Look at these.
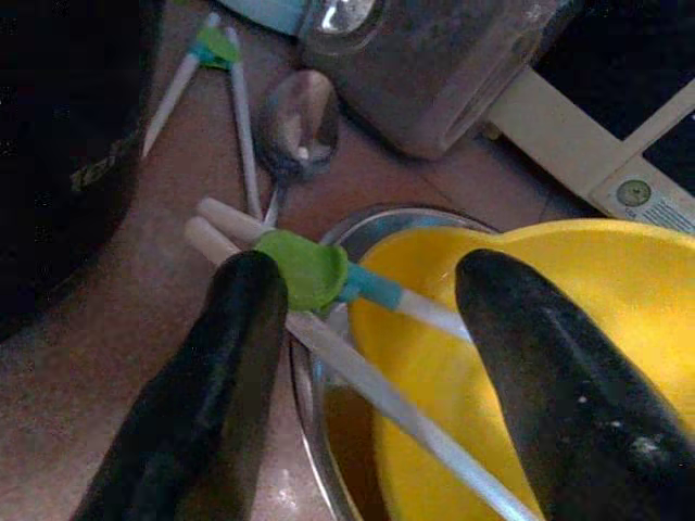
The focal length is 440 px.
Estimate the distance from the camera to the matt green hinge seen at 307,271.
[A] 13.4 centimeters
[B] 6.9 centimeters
A
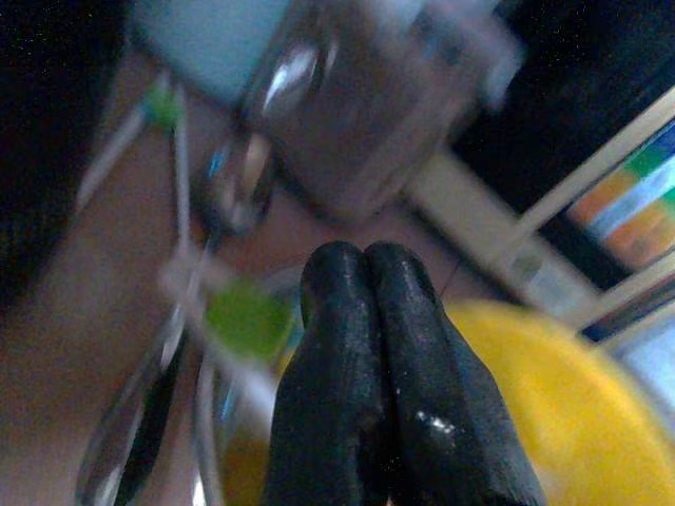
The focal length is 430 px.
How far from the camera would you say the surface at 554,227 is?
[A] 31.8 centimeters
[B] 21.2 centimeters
A
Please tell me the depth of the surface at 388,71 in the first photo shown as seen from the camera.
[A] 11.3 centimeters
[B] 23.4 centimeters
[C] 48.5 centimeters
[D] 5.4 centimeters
B
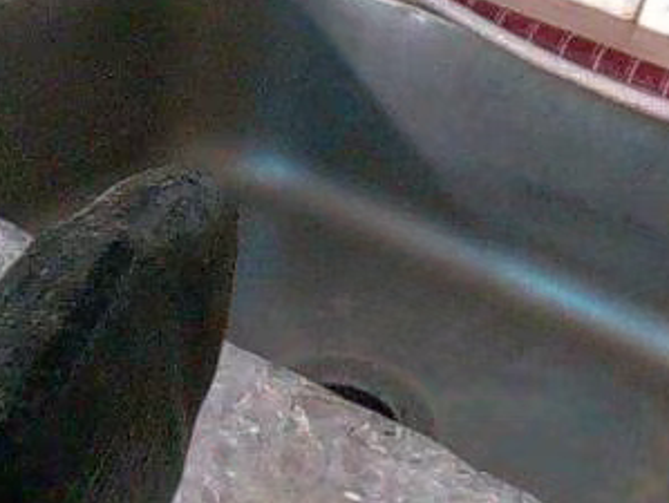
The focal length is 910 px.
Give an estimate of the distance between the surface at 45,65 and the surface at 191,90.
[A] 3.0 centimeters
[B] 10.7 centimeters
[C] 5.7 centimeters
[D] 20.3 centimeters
B
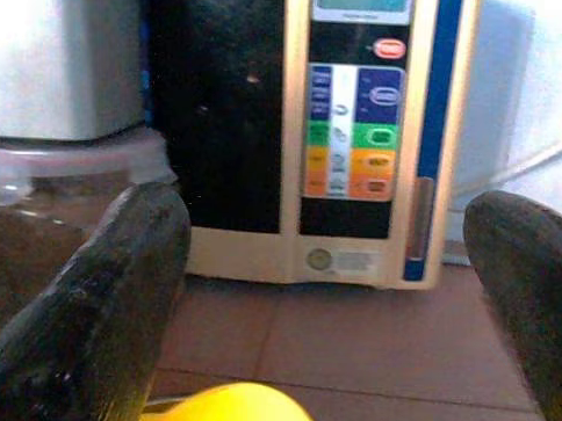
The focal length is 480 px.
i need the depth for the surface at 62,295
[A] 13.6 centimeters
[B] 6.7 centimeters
B
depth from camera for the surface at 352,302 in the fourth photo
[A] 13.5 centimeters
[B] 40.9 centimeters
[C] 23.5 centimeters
B
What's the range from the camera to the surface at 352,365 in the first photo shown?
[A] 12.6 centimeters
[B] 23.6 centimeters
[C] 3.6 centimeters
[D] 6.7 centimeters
A
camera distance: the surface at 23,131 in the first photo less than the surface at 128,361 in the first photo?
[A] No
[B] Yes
B
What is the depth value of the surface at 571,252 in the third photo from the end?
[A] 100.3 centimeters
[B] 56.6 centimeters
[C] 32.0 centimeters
C
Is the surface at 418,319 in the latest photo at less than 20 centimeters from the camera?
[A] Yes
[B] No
B
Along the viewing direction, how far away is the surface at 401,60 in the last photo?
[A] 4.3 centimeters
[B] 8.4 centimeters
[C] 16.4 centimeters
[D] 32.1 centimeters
D
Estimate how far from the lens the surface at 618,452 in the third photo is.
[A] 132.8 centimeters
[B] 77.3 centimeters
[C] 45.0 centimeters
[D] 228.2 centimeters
C
